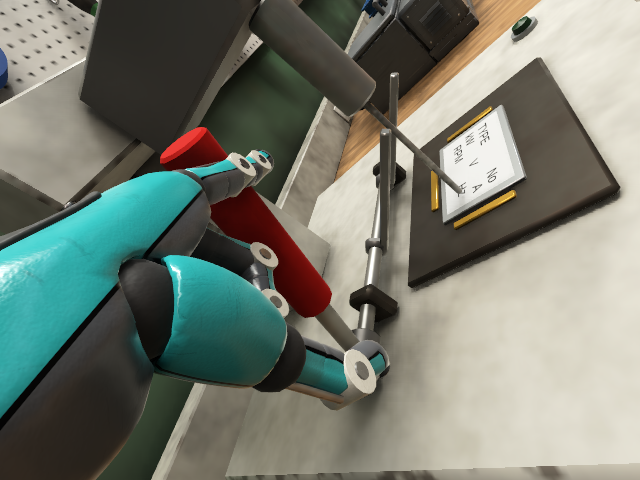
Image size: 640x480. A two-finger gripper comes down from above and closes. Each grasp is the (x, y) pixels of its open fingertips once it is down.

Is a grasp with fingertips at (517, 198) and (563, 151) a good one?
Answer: No

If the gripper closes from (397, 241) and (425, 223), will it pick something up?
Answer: No

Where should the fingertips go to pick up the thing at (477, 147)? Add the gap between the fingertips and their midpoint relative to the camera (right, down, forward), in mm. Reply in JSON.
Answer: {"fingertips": [[380, 151], [432, 109]], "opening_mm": 41, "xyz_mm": [52, -66, 216]}

